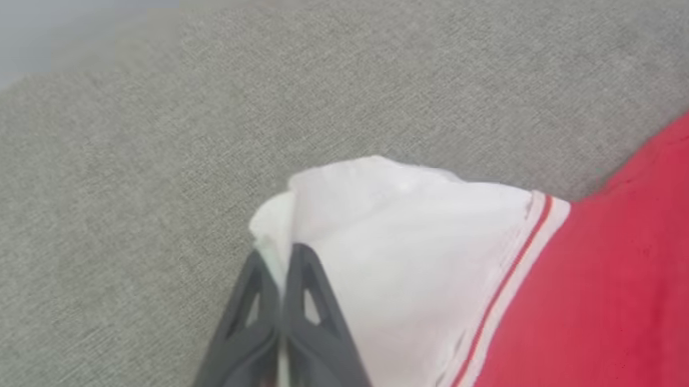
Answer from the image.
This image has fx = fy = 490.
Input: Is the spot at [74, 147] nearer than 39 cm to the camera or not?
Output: Yes
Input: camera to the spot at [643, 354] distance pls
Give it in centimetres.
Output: That's 20.5 cm.
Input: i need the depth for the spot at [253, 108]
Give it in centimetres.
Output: Depth: 25.5 cm.
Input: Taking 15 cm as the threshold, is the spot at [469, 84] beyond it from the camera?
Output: Yes
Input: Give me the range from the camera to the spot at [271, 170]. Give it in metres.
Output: Estimated at 0.237 m.
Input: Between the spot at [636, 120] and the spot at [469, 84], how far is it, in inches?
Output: Close to 3.5 in.
